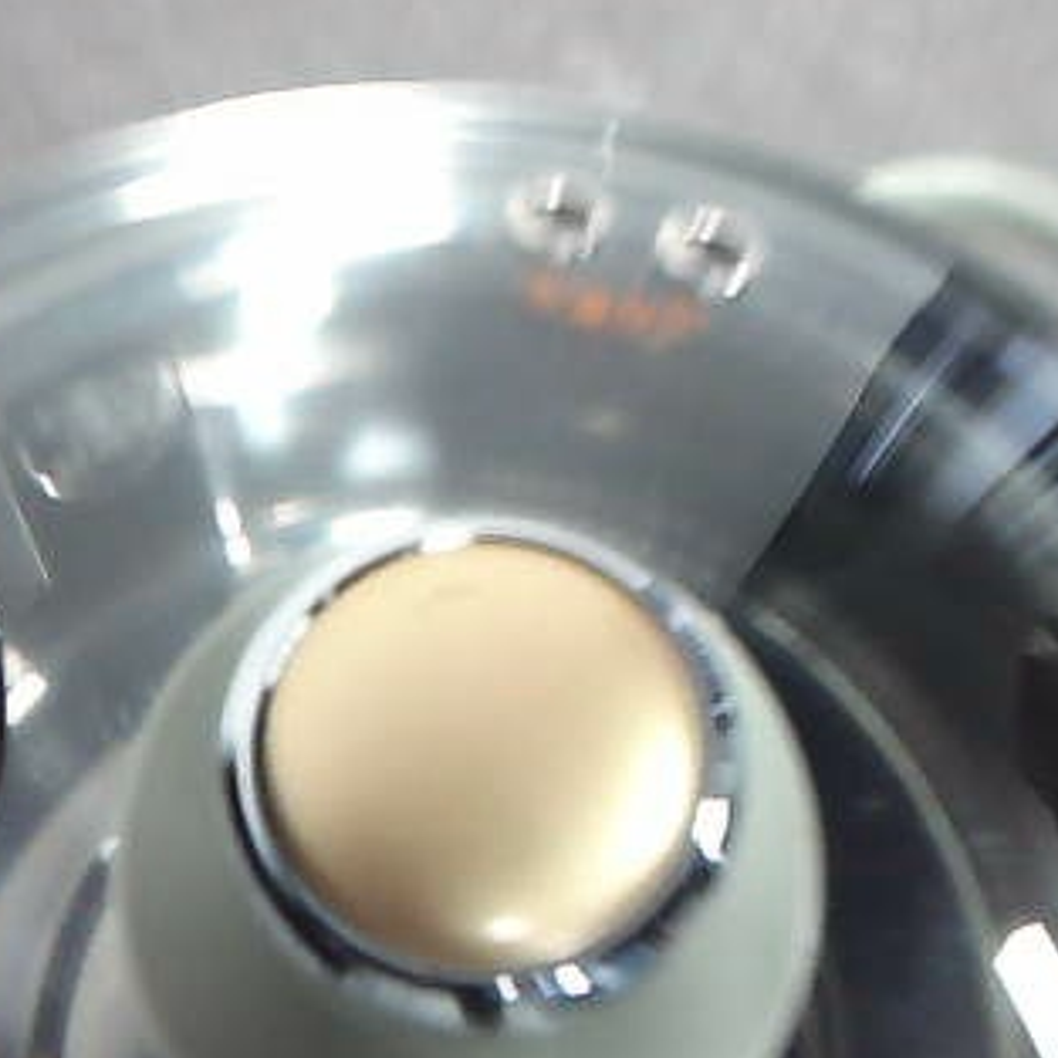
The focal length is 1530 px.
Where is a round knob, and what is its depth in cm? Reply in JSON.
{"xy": [481, 731], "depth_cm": 13.4}
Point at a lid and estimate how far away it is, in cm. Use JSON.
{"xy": [272, 336], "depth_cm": 24.0}
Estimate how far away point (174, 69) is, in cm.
42.2
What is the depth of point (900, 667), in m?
0.259
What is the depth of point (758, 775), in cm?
14.5
